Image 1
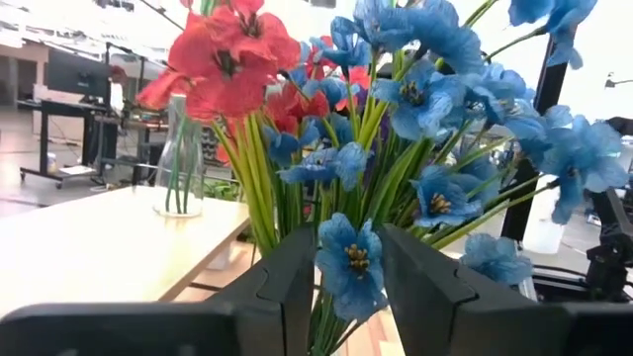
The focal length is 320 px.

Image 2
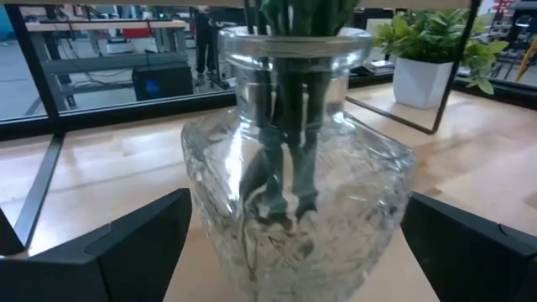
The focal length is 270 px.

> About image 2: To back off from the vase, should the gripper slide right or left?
left
